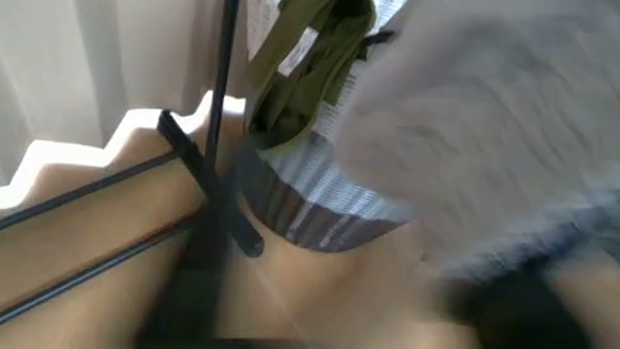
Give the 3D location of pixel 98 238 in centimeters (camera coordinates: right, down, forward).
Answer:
(-40.8, 12.4, 78.6)

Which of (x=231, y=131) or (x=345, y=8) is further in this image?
(x=231, y=131)

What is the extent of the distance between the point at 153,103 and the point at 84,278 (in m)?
0.34

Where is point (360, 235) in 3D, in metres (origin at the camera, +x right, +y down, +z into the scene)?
(0.100, 0.119, 0.820)

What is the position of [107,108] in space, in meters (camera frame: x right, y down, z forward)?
(-0.357, -0.116, 0.711)

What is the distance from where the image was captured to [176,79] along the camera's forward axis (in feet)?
2.50

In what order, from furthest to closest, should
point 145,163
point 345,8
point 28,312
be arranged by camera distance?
1. point 145,163
2. point 28,312
3. point 345,8

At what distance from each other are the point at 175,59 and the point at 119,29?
12.6 cm

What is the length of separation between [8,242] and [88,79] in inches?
13.73

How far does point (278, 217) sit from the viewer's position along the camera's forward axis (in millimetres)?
813

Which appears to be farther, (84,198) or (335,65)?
(84,198)

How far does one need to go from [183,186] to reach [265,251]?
234 millimetres

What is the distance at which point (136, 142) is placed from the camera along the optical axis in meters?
0.83

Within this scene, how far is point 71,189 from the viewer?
0.79 meters

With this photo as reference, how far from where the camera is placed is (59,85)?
24.47 inches

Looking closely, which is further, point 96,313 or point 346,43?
point 96,313

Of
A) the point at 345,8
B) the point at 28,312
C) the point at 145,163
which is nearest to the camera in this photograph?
the point at 345,8

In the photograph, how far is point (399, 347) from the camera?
2.665 feet

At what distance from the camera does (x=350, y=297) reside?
84.3cm

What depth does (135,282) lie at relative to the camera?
75.5 centimetres

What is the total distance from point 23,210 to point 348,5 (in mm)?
684

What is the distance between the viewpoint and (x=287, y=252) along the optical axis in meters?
0.86

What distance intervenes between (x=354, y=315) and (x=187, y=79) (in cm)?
56.6
